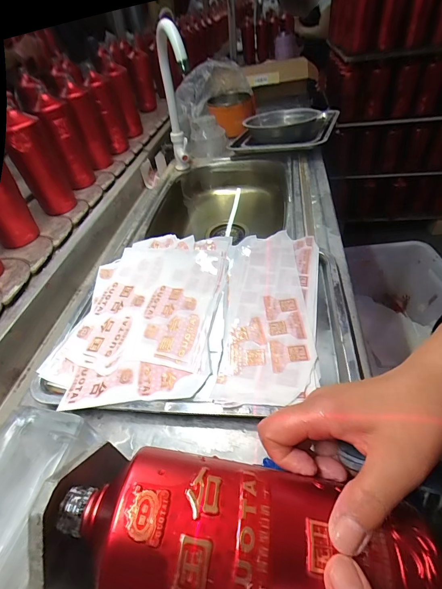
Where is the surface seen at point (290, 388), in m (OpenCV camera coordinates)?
(0.076, 0.102, 0.347)

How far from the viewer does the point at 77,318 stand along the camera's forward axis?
0.474m

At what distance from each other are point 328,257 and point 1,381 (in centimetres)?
50.3

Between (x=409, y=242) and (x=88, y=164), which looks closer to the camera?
(x=88, y=164)

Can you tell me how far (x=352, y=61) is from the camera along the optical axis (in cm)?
134.3

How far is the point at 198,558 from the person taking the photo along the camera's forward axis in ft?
0.516

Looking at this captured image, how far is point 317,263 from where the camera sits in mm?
496

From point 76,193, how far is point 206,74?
0.557 m

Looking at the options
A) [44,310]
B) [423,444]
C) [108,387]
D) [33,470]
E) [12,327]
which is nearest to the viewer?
[423,444]

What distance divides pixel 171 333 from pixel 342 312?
22.8 cm

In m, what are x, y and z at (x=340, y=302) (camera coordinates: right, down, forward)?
(0.157, 0.011, 0.417)

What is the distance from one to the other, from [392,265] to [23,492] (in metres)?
1.331

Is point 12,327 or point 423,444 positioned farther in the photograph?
point 12,327

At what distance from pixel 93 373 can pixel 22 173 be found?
1.578 ft

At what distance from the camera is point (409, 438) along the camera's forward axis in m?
0.178

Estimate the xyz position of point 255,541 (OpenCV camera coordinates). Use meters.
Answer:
(0.018, 0.126, 0.162)

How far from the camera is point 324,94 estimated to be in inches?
53.51

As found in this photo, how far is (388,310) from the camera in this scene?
1305 millimetres

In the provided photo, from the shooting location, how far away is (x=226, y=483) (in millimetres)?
184

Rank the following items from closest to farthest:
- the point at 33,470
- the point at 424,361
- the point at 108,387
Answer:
the point at 424,361, the point at 33,470, the point at 108,387

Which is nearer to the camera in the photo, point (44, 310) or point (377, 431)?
point (377, 431)

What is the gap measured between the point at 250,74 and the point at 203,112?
377 mm

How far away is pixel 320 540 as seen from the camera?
16.6 cm
